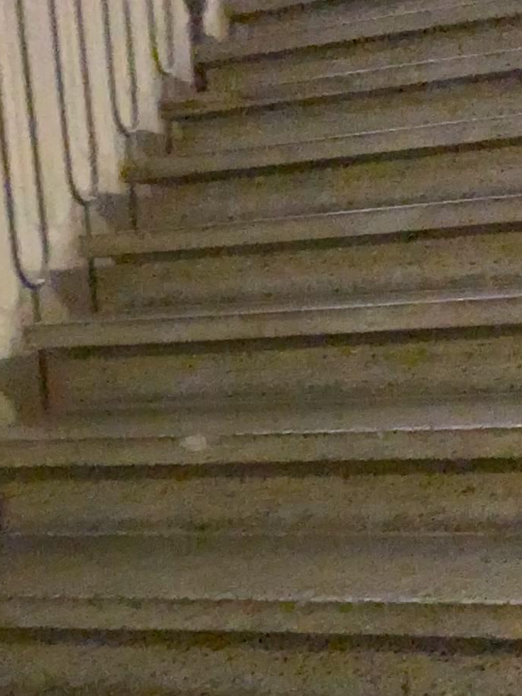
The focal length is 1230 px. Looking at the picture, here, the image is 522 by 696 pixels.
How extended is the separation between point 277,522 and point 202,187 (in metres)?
1.17

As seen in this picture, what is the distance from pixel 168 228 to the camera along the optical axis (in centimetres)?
269

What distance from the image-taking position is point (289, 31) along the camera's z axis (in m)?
3.50

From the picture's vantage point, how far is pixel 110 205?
2.83 meters

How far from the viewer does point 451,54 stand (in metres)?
3.10

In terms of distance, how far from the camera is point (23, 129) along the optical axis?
8.42 feet

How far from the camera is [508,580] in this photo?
1.62m

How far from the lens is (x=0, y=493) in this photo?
6.69ft

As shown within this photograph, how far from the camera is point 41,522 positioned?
197 centimetres

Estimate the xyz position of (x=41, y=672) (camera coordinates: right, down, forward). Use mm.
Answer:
(-314, 465, 1723)

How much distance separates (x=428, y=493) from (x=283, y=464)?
9.3 inches

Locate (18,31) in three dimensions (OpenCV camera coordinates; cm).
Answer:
(-51, -66, 257)

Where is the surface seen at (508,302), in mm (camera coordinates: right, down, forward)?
(416, -75, 2118)

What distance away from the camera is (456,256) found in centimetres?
229
